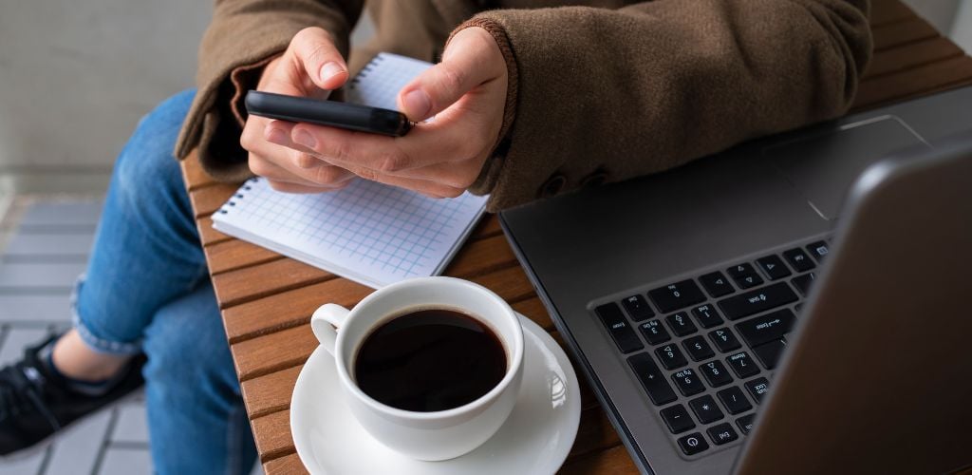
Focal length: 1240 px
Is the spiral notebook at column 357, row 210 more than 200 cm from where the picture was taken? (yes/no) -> No.
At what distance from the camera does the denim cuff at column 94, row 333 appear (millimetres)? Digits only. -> 1132
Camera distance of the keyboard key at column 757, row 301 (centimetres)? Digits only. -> 74.5
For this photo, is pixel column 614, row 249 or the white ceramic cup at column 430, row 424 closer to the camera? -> white ceramic cup at column 430, row 424
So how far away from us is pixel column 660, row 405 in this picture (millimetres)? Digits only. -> 696
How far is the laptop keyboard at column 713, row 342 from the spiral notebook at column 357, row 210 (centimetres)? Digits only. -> 26.8
